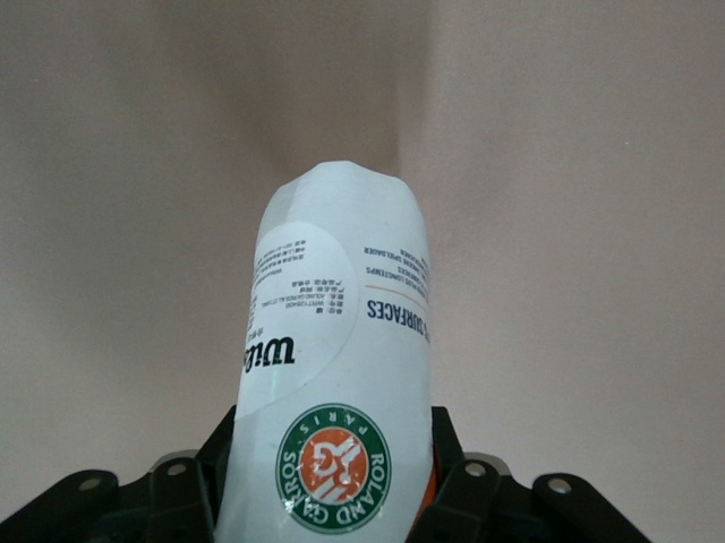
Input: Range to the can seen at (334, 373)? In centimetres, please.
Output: 11.6 centimetres
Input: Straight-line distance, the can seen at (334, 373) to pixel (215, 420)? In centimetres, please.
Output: 27.2 centimetres
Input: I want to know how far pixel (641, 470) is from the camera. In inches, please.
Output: 15.2 inches
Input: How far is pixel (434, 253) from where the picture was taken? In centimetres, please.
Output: 26.3 centimetres
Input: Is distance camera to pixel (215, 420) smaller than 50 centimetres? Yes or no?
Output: yes
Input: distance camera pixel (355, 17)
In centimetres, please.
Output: 19.4 centimetres
